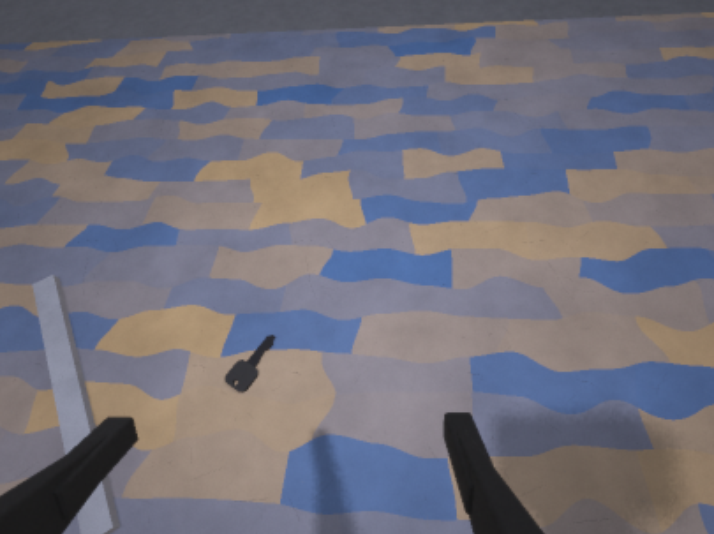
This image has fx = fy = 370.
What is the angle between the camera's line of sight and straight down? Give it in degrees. 35 deg
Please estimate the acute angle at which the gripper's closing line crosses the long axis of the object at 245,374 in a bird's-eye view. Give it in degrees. 57 deg
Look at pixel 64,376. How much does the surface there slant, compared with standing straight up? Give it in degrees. 90 deg
